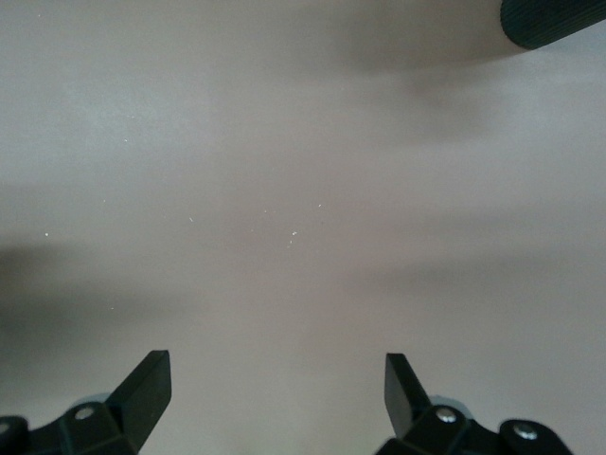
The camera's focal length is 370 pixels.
(1) Guess how far point (534, 322) is from the lens. Report lengths in meters. Leave out the unit.
Solution: 0.581
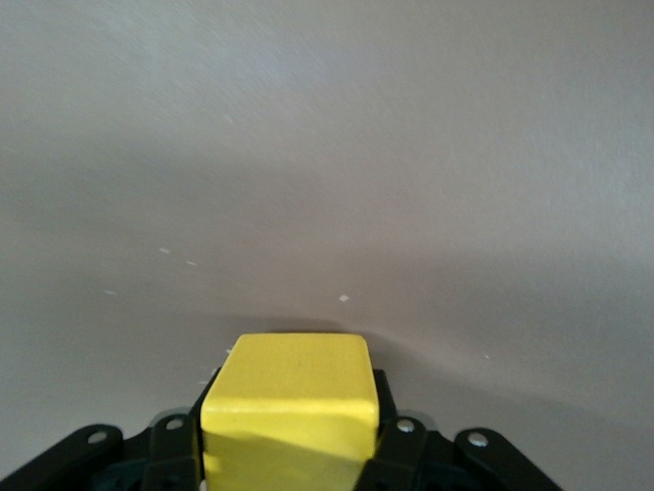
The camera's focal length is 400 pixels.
(2) Guess how far point (609, 68) is from the lens. Report lengths in meters. Leave out the unit.
Solution: 0.135
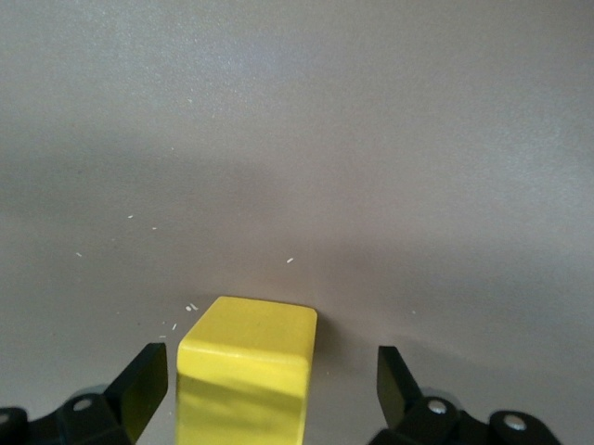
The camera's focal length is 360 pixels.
(3) Guess how far point (81, 385) is from the lens. Report lengths in meters. Leave out the unit.
Solution: 0.190
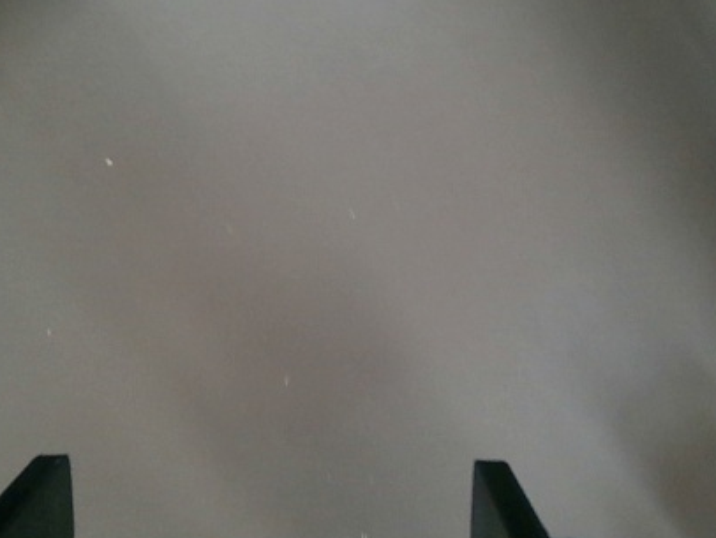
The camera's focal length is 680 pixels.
(4) Guess how far point (258, 60) is from the lens. Report lengths in meters. Leave out the unit.
Solution: 0.502
